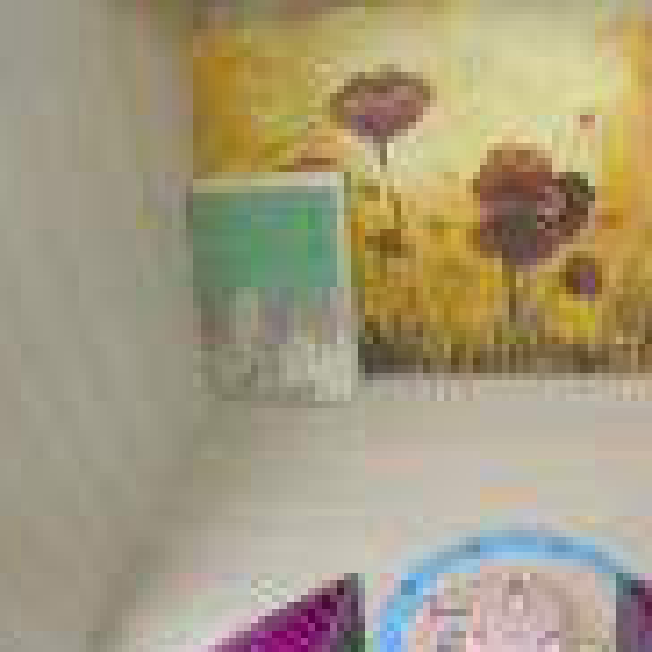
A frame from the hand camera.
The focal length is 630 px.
Query: Looking at this photo, what's the depth of the point at (189, 368)? Tell me briefly.
Result: I'd say 68.4 cm.
Query: Looking at this photo, what's the depth of the point at (17, 483)? Tell me briefly.
Result: I'd say 41.8 cm.
Query: Looking at this photo, what's the depth of the point at (462, 469)? Tell me briefly.
Result: I'd say 56.3 cm.
Query: Looking at this photo, what's the depth of the point at (562, 89)? Tell me briefly.
Result: I'd say 53.1 cm.
Query: Looking at this photo, what's the depth of the point at (161, 103)? Tell me briefly.
Result: I'd say 59.7 cm.
Query: Looking at this photo, what's the depth of the point at (25, 462)? Tell me briefly.
Result: I'd say 43.0 cm.
